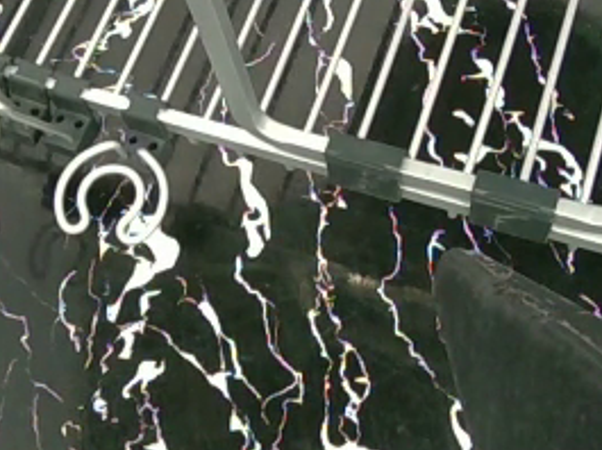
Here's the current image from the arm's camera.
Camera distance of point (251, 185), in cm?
Approx. 43.7 centimeters
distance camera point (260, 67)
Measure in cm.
Approx. 46.1 centimeters
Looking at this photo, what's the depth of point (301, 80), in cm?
Approx. 45.6 centimeters
